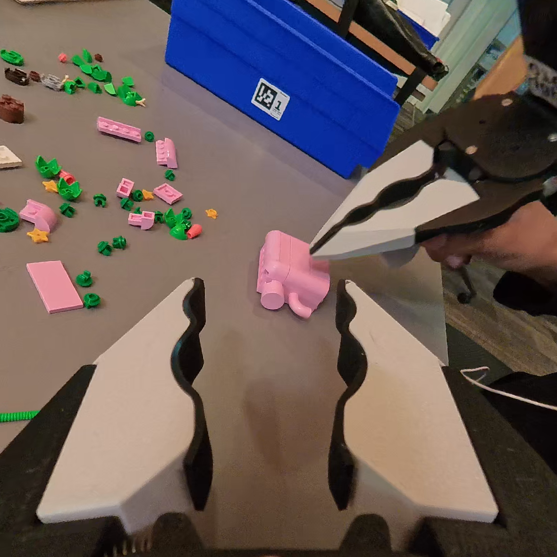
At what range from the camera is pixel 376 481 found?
0.209 feet

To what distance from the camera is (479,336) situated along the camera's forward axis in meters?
1.970

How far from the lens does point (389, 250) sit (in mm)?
243

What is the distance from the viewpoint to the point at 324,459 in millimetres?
198

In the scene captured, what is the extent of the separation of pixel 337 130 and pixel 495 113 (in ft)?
0.830

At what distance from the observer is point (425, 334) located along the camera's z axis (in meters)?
0.339

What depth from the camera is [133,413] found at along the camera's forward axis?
0.077 m

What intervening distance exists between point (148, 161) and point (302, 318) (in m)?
0.181

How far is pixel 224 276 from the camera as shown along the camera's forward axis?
26.7 cm

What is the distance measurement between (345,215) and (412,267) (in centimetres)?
21.0

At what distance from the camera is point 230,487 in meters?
0.164

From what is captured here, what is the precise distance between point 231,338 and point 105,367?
0.460 ft

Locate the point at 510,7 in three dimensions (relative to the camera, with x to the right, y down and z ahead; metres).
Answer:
(2.720, -3.128, 4.855)

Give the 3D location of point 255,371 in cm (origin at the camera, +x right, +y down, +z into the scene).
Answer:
(-1.3, 5.5, 22.0)

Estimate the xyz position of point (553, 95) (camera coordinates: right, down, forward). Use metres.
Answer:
(0.151, -0.099, 0.222)

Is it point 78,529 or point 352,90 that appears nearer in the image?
point 78,529

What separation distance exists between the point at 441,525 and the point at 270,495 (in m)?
0.133

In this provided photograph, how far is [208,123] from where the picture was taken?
17.02 inches

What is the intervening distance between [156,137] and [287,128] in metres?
0.195
